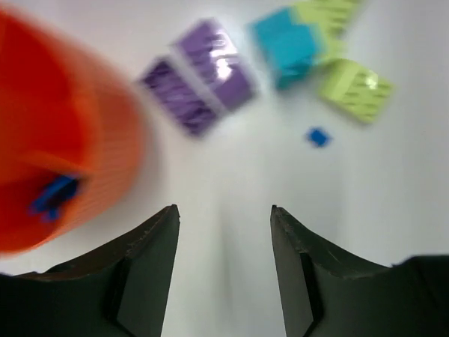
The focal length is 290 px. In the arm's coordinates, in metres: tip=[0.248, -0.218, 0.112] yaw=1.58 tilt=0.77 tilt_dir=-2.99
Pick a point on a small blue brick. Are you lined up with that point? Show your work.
Small blue brick: at (318, 135)
Where the gripper would land if lowered straight down: (246, 185)
Gap right in the image ≈ 0.060 m
Gap up in the image ≈ 0.042 m
Image right, in the arm's axes = (cos(yaw), sin(yaw)) = (cos(1.58), sin(1.58)) = (-0.009, 1.000)
Image up, in the arm's axes = (-sin(yaw), cos(yaw)) = (-1.000, -0.009)
Move = gap right × image right + gap up × image up = 0.060 × (-0.009, 1.000) + 0.042 × (-1.000, -0.009) = (-0.043, 0.060) m
Goal = tip + move = (0.248, -0.218) + (-0.043, 0.060) = (0.205, -0.158) m
Distance to move = √((-0.043)² + 0.060²) = 0.074 m
Lined up (within 0.02 m)? 0.074 ≥ 0.02, so no
